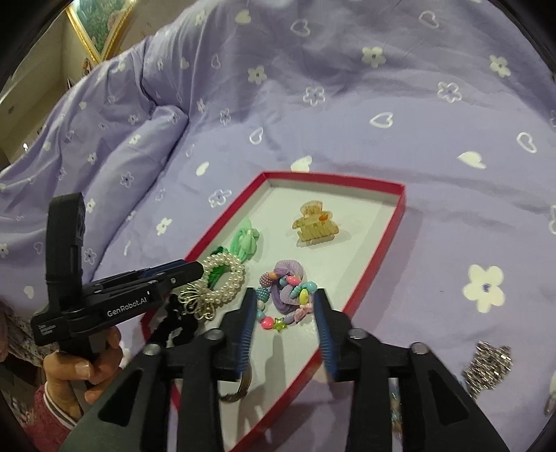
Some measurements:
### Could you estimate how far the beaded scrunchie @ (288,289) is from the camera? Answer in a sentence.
The beaded scrunchie @ (288,289) sits about 18.0 cm away.

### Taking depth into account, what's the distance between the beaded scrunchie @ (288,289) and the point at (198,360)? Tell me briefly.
Estimated: 12.2 cm.

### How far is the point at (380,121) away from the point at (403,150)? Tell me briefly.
Around 7.2 cm.

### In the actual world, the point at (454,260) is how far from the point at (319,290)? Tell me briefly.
Somewhere around 12.7 cm.

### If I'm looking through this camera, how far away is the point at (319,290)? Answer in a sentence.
It's about 11.7 cm away.

